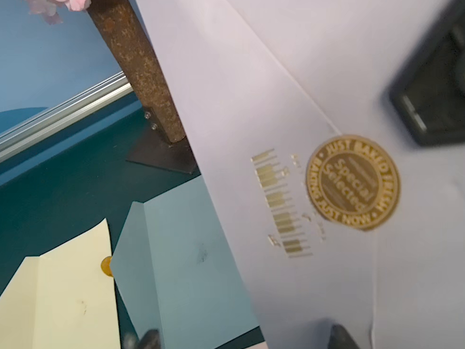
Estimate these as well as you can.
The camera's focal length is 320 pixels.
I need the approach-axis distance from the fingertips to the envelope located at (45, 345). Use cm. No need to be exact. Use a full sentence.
The gripper's remaining advance to be level with the envelope located at (45, 345) is 18 centimeters.
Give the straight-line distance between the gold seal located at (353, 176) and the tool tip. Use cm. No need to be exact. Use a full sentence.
Distance from the claw tips to the gold seal located at (353, 176) is estimated at 5 centimeters.
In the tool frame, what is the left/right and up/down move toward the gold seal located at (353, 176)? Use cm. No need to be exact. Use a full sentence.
The sideways and vertical offset from the gripper's axis to the gold seal located at (353, 176) is 3 centimeters right and 5 centimeters up.
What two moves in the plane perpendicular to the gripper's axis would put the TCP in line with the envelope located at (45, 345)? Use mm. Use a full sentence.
To center the envelope located at (45, 345) on the tool axis, the gripper moves 233 millimeters left and 270 millimeters down.
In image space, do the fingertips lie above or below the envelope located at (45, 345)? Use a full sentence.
In the frame, the fingertips are above the envelope located at (45, 345).
